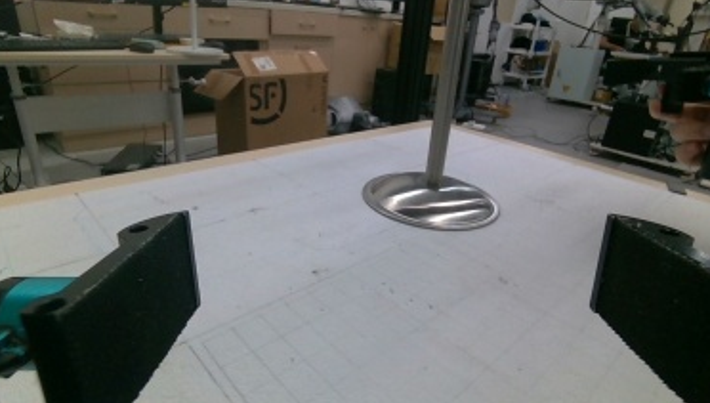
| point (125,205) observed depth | 38.2 cm |
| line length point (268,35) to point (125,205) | 244.5 cm |
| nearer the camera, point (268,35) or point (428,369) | Point (428,369) |
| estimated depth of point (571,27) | 398.2 cm |
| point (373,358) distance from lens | 23.7 cm |
